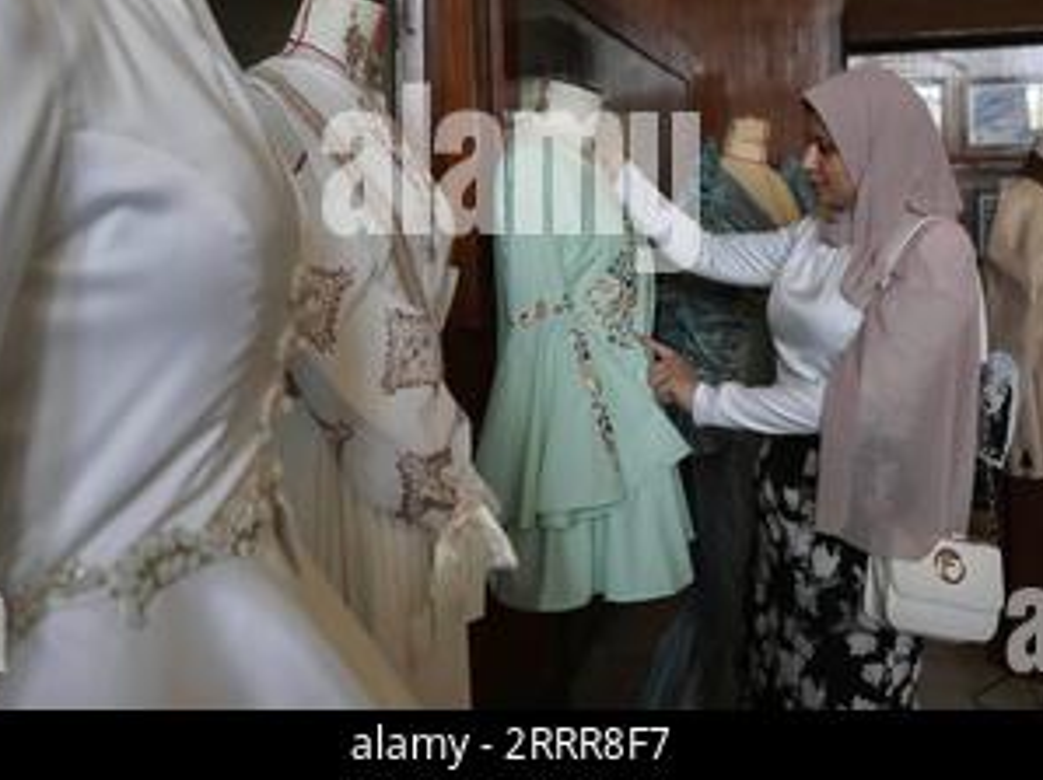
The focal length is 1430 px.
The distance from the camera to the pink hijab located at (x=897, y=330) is 2294 millimeters.
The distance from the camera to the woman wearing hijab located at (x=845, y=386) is 2336 millimeters.
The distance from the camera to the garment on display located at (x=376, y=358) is 1697 millimeters.
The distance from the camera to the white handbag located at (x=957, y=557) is 2259 millimeters.
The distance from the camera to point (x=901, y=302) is 2299 millimeters.
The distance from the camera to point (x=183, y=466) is 1203 millimeters.
